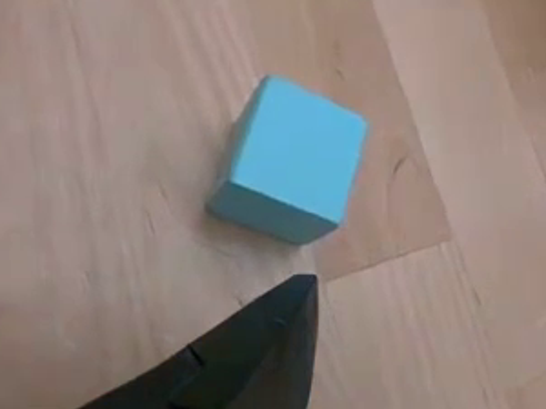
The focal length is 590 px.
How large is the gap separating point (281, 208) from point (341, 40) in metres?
0.074

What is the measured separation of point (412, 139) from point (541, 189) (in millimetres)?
54

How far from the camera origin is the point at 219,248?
163mm

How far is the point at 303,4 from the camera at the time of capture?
190 mm

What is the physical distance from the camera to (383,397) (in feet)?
0.540

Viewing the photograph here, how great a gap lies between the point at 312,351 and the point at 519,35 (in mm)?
171

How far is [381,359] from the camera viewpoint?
167 millimetres

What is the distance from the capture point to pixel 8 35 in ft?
0.534

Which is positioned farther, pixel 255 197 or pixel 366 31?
pixel 366 31

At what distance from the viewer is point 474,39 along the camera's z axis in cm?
20.7

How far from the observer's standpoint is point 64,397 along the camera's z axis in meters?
0.145

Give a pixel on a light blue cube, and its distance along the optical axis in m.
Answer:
(286, 160), 0.143 m

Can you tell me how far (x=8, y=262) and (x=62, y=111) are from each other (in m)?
0.040

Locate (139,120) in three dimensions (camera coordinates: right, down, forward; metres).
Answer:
(-0.035, -0.022, 0.166)

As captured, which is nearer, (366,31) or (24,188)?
(24,188)

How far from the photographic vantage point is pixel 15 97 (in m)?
0.159

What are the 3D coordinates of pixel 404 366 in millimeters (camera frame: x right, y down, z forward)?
(39, 47, 169)
